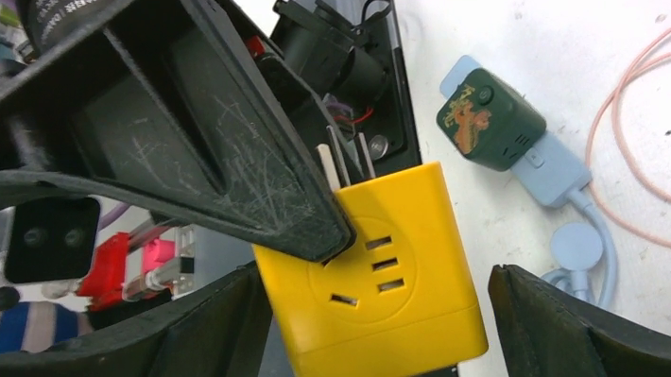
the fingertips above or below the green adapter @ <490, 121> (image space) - below
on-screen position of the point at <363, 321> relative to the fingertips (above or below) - below
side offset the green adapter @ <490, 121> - right by 8 cm
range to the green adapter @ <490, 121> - 30 cm
